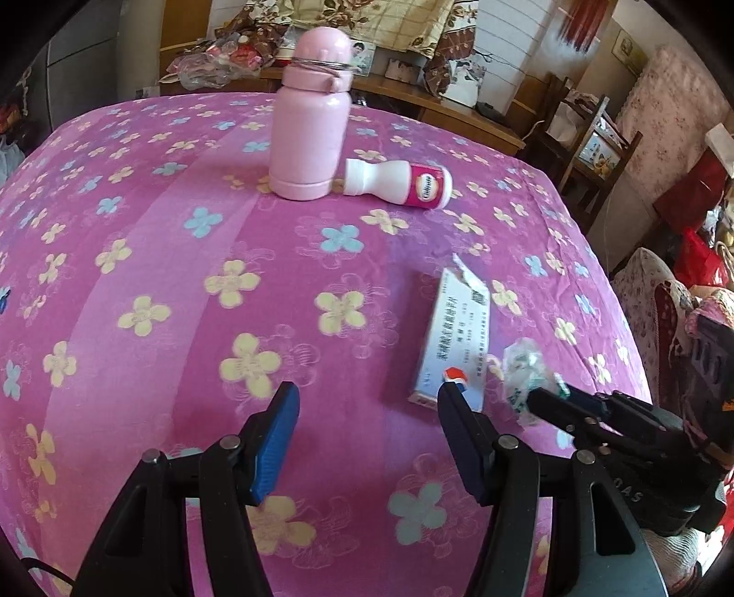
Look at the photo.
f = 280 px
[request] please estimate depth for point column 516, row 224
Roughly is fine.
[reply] Estimated at 35 cm.
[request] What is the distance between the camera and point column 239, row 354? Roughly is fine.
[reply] Looks like 16 cm.
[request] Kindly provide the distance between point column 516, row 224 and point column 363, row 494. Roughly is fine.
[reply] About 38 cm apart.
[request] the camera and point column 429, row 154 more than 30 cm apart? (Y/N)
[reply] Y
